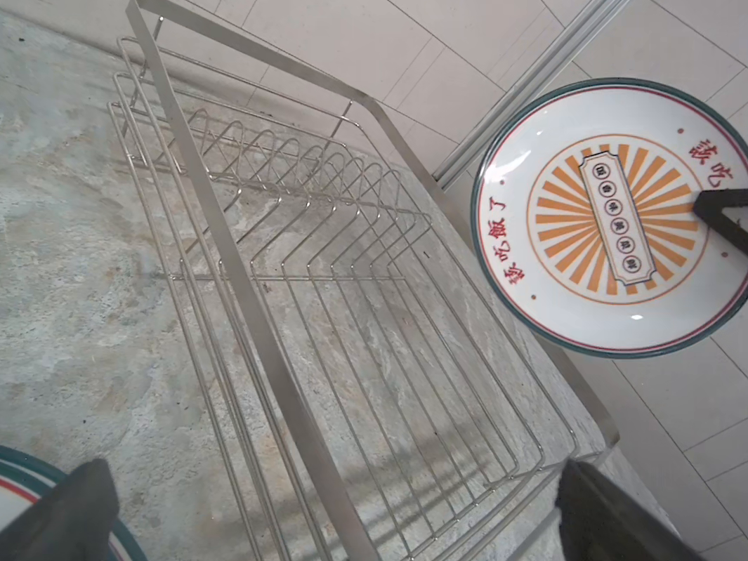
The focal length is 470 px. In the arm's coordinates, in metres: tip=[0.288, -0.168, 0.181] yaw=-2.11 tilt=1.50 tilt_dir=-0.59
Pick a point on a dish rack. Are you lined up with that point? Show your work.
Dish rack: at (391, 427)
Where the gripper would land if lowered vertically: below the picture
Error right in the picture ≈ 0.183 m
Error up in the picture ≈ 0.187 m
Picture right, in the arm's axes = (cos(yaw), sin(yaw)) = (cos(-2.11), sin(-2.11)) = (-0.513, -0.858)
Picture up, in the arm's axes = (-sin(yaw), cos(yaw)) = (0.858, -0.513)
Move = error right × picture right + error up × picture up = 0.183 × (-0.513, -0.858) + 0.187 × (0.858, -0.513) = (0.067, -0.253) m
New position = tip + move = (0.288, -0.168) + (0.067, -0.253) = (0.355, -0.421) m
Length of the move = √(0.067² + (-0.253)²) = 0.262 m
Lined up (within 0.02 m)? 0.262 ≥ 0.02, so no
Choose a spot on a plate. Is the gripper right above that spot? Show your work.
Plate: at (602, 260)
Where the gripper would land if lowered vertically: below the picture
Error right in the picture ≈ 0.220 m
Error up in the picture ≈ 0.209 m
Picture right, in the arm's axes = (cos(yaw), sin(yaw)) = (cos(-2.11), sin(-2.11)) = (-0.513, -0.858)
Picture up, in the arm's axes = (-sin(yaw), cos(yaw)) = (0.858, -0.513)
Move = error right × picture right + error up × picture up = 0.220 × (-0.513, -0.858) + 0.209 × (0.858, -0.513) = (0.066, -0.296) m
New position = tip + move = (0.288, -0.168) + (0.066, -0.296) = (0.354, -0.464) m
Length of the move = √(0.066² + (-0.296)²) = 0.303 m
Lined up (within 0.02 m)? 0.303 ≥ 0.02, so no
